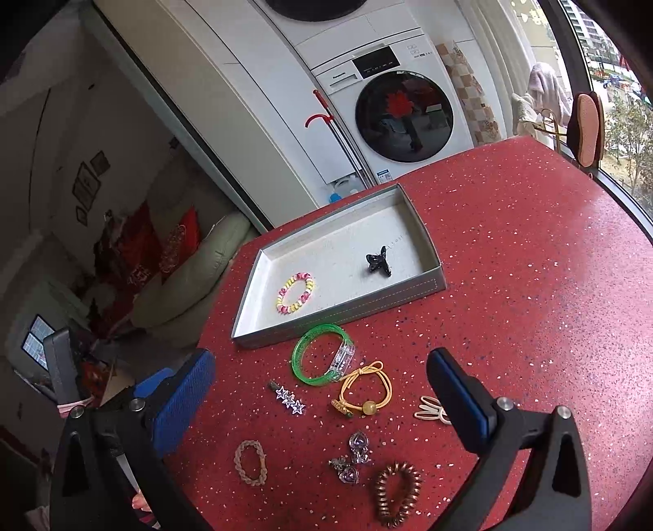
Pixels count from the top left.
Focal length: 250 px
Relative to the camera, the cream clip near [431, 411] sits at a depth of 0.177 m.
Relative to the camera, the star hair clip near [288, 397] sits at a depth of 0.258 m.
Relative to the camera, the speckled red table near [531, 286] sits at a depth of 0.188 m.
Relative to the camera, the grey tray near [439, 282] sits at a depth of 0.243 m.
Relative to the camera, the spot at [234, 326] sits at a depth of 0.357 m.
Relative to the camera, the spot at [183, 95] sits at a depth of 0.751 m.
